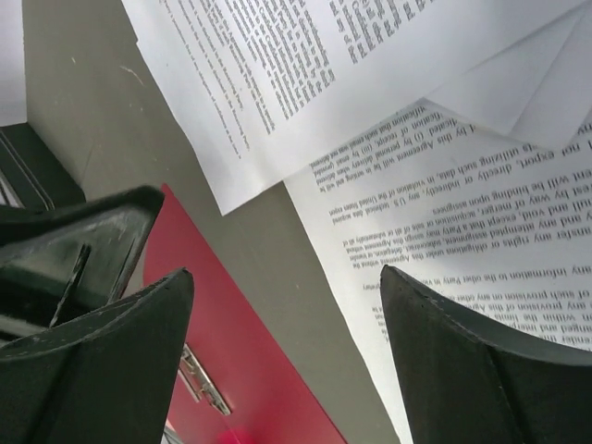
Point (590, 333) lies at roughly 12.0 centimetres from the camera.
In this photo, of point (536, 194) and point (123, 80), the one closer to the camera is point (536, 194).
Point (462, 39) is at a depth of 11.4 centimetres.
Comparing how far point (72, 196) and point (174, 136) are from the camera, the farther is point (72, 196).
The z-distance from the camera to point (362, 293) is 19.3 centimetres.
